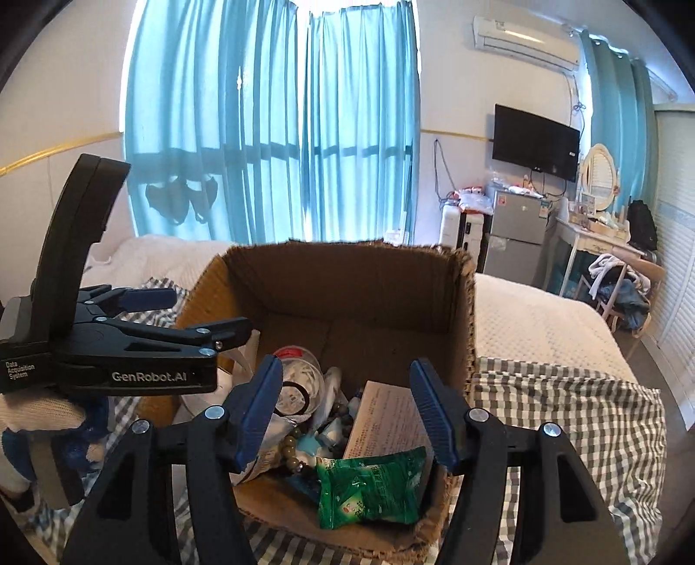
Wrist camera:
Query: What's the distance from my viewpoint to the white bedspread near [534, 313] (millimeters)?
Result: 369 millimeters
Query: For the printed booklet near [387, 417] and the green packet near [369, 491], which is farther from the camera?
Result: the printed booklet
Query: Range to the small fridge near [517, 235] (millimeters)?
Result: 1387 millimeters
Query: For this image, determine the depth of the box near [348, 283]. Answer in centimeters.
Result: 27.3 centimeters
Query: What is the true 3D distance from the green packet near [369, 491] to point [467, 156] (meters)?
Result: 1.987 meters
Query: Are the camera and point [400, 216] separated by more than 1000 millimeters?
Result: yes
